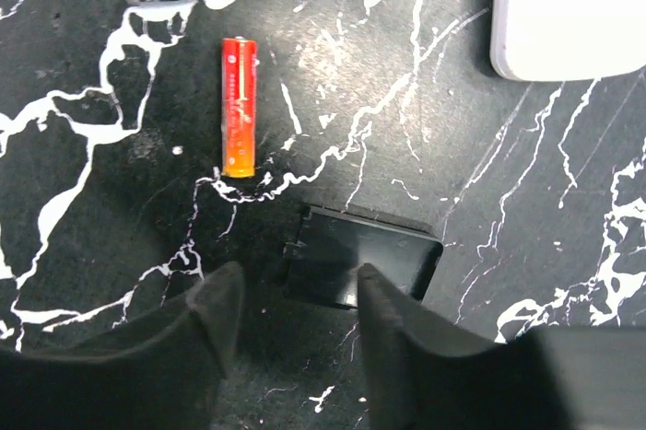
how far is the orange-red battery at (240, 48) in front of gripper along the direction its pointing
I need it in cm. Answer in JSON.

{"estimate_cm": 3.4}

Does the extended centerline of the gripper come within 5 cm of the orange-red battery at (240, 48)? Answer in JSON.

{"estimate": false}

